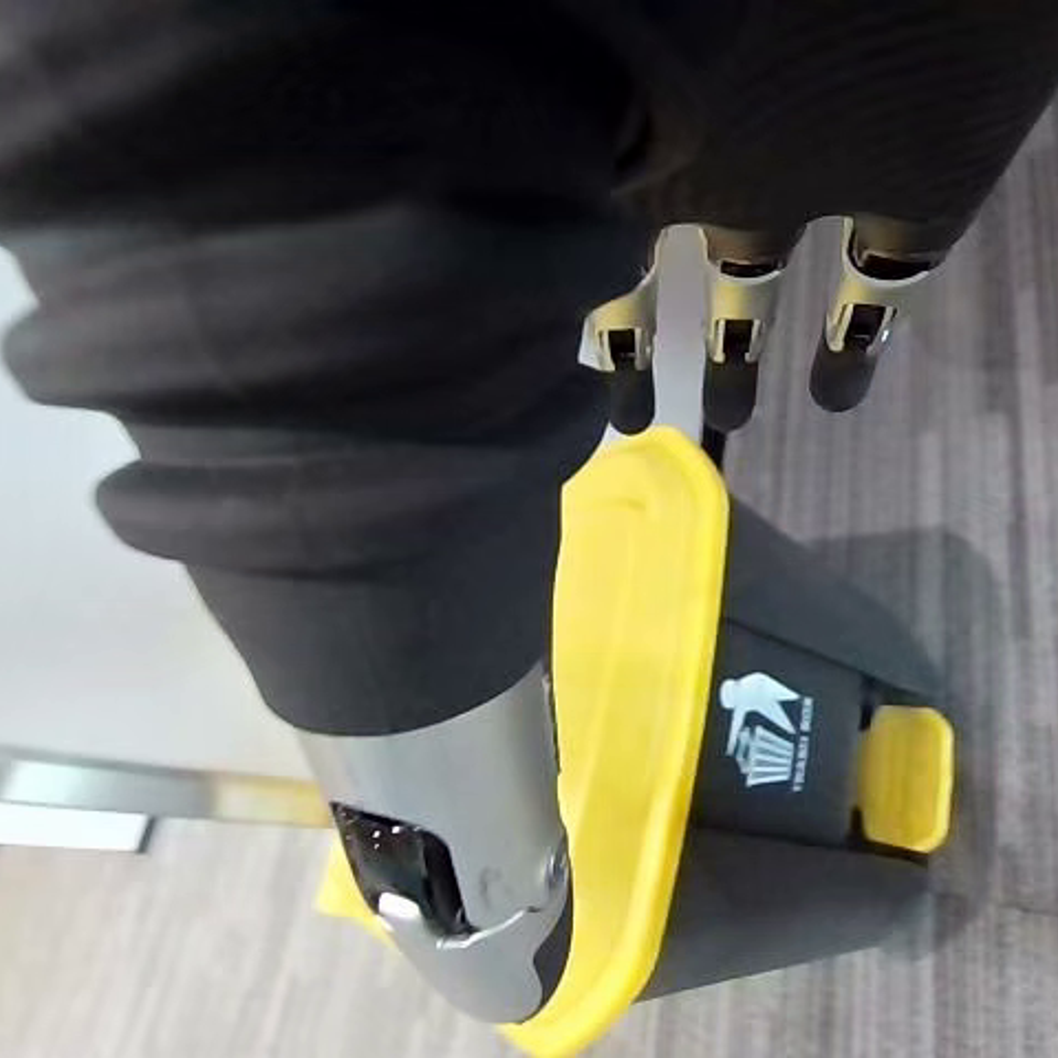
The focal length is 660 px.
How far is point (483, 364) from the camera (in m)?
0.05
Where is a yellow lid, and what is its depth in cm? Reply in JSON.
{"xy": [907, 750], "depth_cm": 59.9}
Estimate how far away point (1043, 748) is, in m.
0.57
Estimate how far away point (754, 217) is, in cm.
7.9
